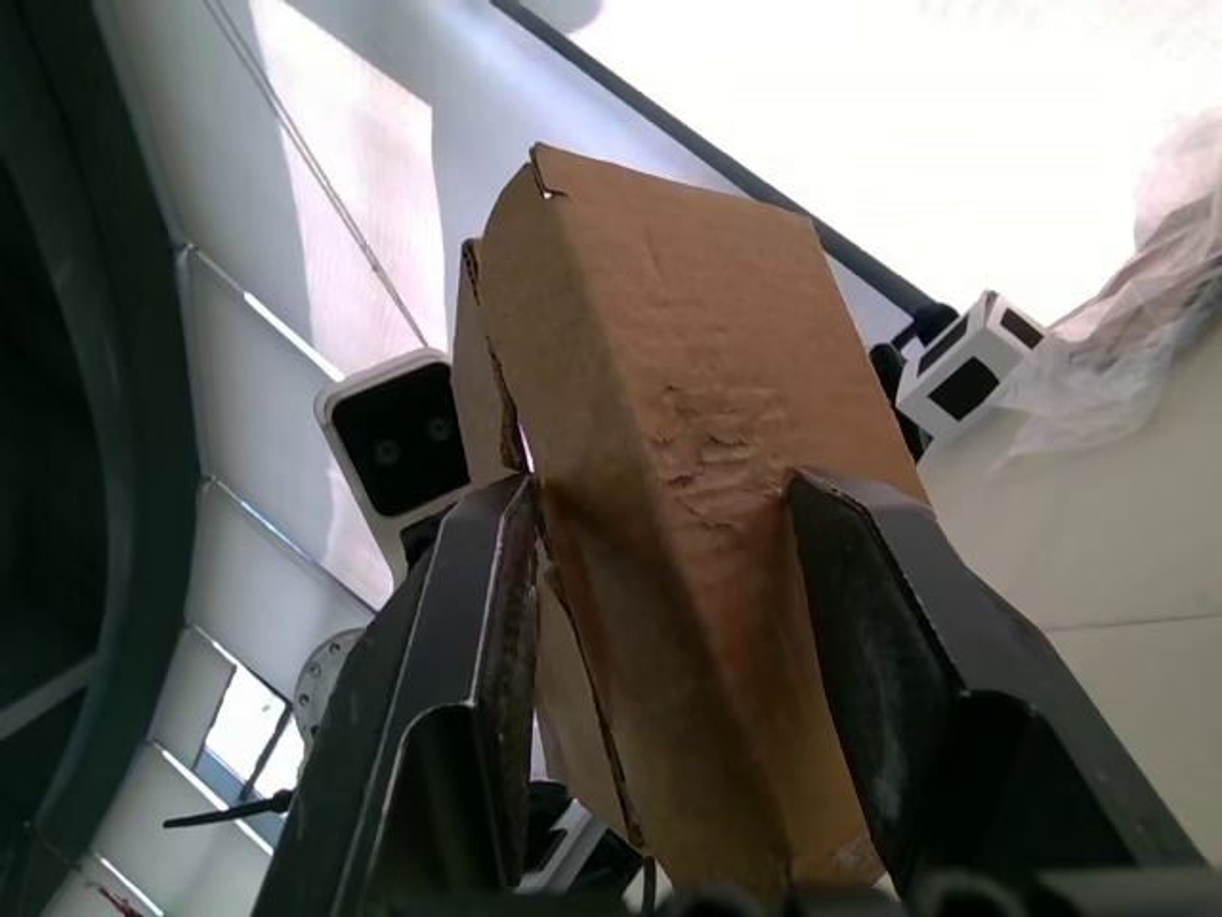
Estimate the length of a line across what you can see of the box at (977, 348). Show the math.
Actual span ≈ 12.8 cm
Edge pixels: (918, 423), (1011, 306)
Span in pixels = √((1011 − 918)² + (423 − 306)²) = 149 px
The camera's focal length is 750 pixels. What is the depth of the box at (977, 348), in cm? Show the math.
Depth = focal length × actual span / span in pixels = 750 × 12.8 / 149 = 64.4 cm
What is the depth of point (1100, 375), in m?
0.476
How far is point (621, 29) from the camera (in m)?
1.002
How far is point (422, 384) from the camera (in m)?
0.227
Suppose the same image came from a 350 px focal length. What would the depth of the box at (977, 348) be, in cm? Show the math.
Depth = focal length × actual span / span in pixels = 350 × 12.8 / 149 = 30.1 cm
